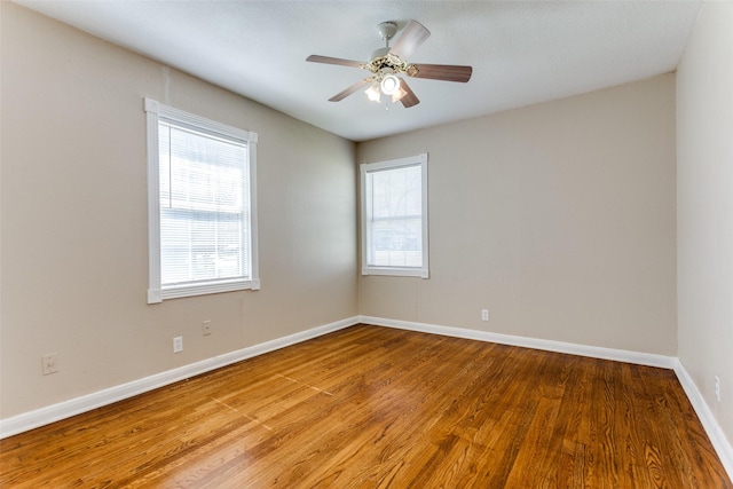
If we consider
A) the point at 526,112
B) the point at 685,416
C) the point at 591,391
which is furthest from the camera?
the point at 526,112

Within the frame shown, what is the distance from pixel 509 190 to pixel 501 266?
0.86 meters

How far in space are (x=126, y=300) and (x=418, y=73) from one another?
274cm

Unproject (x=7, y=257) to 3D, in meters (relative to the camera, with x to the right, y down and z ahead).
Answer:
(-2.19, 0.08, 2.12)

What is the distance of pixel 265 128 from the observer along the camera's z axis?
3799mm

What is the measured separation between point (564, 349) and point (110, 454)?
12.7 ft

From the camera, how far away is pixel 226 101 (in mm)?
3400

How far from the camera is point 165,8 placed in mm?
2215

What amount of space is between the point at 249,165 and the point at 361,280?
2321 mm

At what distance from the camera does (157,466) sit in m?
1.82

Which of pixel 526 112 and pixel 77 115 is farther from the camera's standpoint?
pixel 526 112

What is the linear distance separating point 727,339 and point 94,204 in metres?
3.96

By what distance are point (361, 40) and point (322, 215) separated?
2.36 m

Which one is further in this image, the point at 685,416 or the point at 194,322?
the point at 194,322

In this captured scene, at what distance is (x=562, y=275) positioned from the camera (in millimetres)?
3617

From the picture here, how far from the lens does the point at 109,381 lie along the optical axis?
2.55 metres

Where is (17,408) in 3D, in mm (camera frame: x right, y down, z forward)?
(-2156, 1012, 2150)

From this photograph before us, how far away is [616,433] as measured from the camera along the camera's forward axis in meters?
2.08

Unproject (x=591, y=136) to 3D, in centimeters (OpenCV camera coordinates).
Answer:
(224, -107, 346)

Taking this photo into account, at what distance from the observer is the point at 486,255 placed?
4.09 meters

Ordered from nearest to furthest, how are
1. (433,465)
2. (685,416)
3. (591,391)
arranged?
(433,465), (685,416), (591,391)

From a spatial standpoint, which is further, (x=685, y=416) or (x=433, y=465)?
(x=685, y=416)

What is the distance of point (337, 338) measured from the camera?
4.29 metres
